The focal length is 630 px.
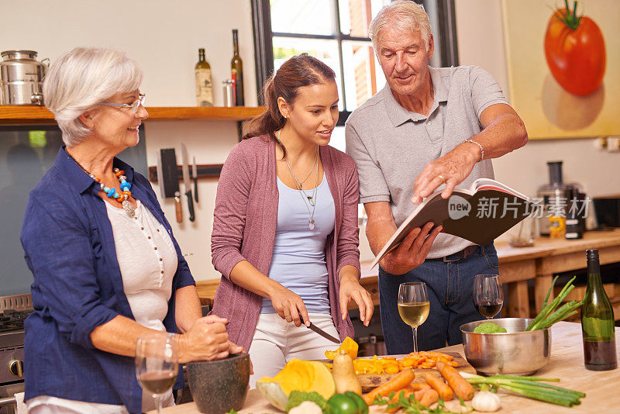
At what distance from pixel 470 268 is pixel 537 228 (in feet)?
7.60

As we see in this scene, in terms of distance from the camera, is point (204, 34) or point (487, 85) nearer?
point (487, 85)

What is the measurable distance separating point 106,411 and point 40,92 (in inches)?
62.6

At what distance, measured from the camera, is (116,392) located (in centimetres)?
137

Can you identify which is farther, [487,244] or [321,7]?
[321,7]

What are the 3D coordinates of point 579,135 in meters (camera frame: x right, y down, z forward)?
(1.85, -0.49, 4.31)

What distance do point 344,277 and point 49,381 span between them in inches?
32.5

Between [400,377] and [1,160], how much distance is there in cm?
214

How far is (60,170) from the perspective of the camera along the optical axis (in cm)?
139

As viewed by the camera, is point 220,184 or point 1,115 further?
point 1,115

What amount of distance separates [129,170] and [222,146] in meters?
1.52

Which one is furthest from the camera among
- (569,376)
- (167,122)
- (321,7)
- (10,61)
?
(321,7)

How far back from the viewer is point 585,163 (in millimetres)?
4383

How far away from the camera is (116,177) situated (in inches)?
60.2

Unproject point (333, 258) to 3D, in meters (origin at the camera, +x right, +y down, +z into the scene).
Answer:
(0.07, 0.15, 1.88)

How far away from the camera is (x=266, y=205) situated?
5.87 ft

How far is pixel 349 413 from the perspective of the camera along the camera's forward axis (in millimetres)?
1059

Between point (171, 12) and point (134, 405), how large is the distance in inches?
83.9

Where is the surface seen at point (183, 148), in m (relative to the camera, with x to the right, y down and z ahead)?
(-0.60, -0.27, 2.95)

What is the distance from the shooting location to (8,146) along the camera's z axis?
106 inches

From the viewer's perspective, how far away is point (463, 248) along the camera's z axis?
1.95m

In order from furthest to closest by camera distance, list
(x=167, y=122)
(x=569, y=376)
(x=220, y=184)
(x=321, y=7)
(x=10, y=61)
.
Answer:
1. (x=321, y=7)
2. (x=167, y=122)
3. (x=10, y=61)
4. (x=220, y=184)
5. (x=569, y=376)

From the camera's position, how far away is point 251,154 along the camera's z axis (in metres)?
1.83
